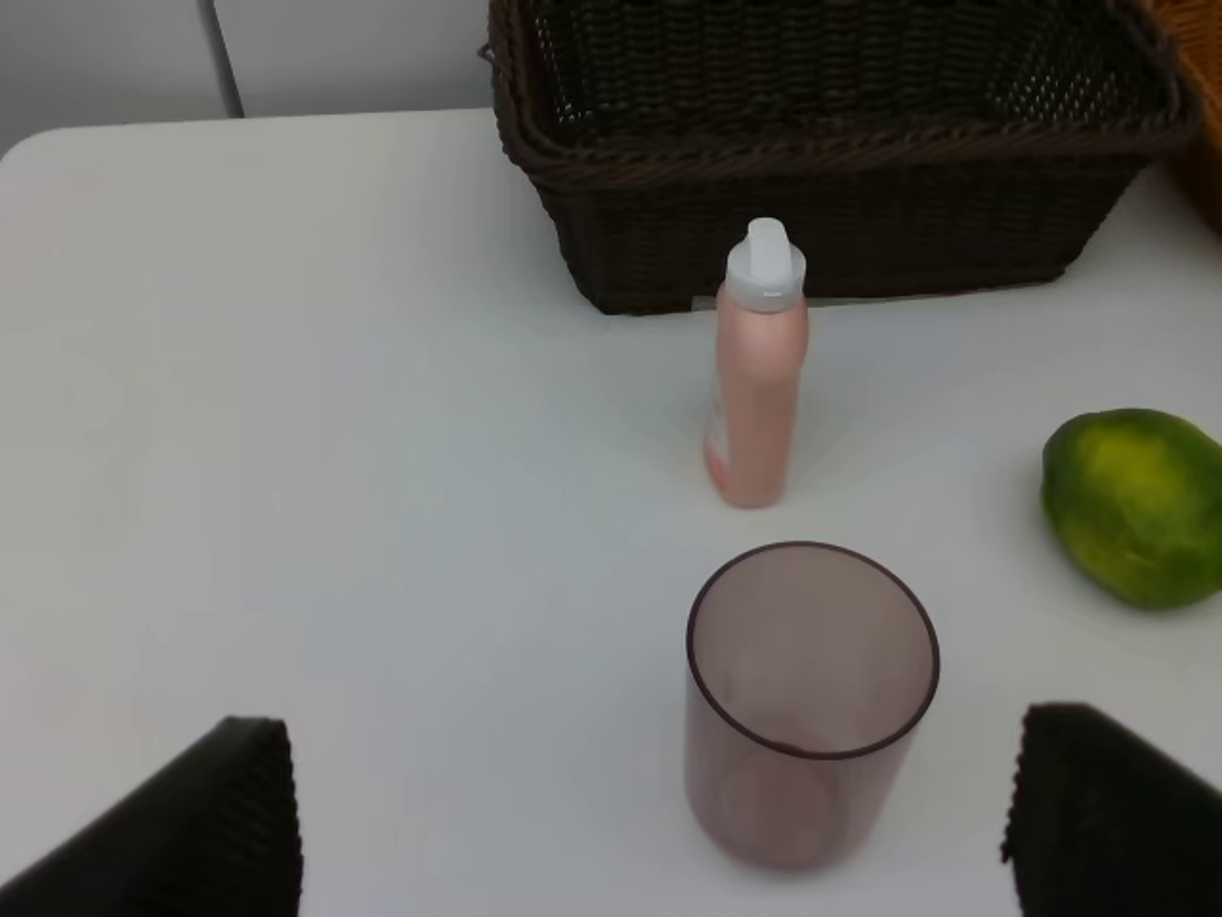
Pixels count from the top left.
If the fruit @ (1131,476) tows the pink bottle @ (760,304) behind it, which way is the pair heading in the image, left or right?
right
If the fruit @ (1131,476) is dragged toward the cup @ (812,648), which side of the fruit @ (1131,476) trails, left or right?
right
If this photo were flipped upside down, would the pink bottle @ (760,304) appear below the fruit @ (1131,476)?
yes
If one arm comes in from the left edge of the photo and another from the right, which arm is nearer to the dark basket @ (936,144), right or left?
right
